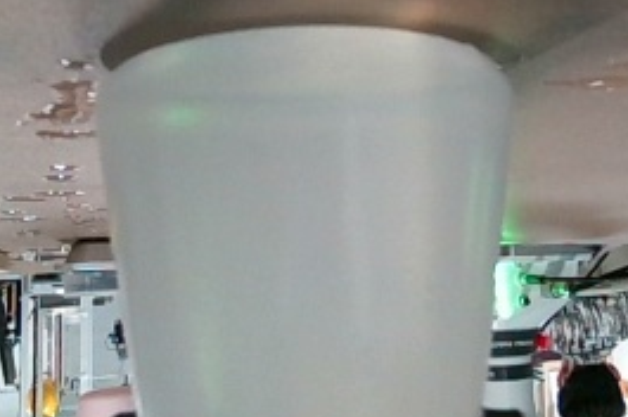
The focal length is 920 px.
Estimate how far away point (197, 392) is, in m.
0.127
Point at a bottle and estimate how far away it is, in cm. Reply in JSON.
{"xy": [304, 252], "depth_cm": 12.3}
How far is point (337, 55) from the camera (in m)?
0.126
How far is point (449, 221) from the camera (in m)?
0.131
